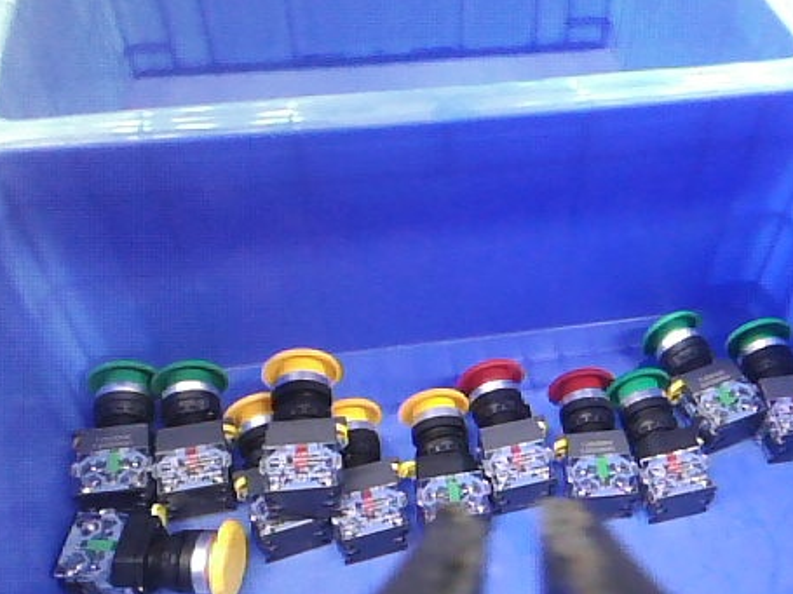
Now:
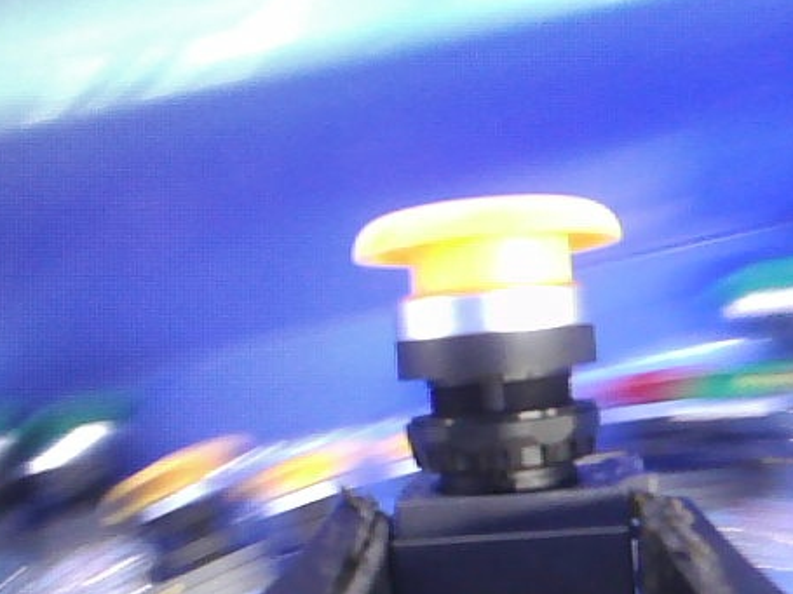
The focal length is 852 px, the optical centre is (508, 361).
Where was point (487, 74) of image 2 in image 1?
[564, 134]
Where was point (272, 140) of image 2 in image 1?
[431, 156]
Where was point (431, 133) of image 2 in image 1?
[524, 172]
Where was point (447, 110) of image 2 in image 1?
[537, 157]
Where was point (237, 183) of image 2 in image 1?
[402, 185]
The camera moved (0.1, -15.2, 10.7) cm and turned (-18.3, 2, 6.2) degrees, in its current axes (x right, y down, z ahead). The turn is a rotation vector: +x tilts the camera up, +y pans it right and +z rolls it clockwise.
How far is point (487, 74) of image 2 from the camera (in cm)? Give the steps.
Match in image 1: (564, 134)
Lens distortion: small
Without the rotation = (564, 134) rotated by (18.3, -2, -6.2) degrees = (495, -200)
Shift in y = -200 − 74 = -274 px
Pixels from centre = -200 − 361 = -561 px
Depth = (focal length × move down − pixels from centre × move ahead) ÷ shift = (852 × (-15.2) − (-561) × 10.7) ÷ (-274) = (-12950.4 − (-6002.7)) ÷ (-274) = -6947.7 ÷ (-274) = 25.4 cm
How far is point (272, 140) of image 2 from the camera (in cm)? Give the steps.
Match in image 1: (431, 156)
Lens distortion: small
Without the rotation = (431, 156) rotated by (18.3, -2, -6.2) degrees = (346, -156)
Shift in y = -156 − 140 = -296 px
Pixels from centre = -156 − 361 = -517 px
Depth = (focal length × move down − pixels from centre × move ahead) ÷ shift = (852 × (-15.2) − (-517) × 10.7) ÷ (-296) = (-12950.4 − (-5531.9)) ÷ (-296) = -7418.5 ÷ (-296) = 25.1 cm
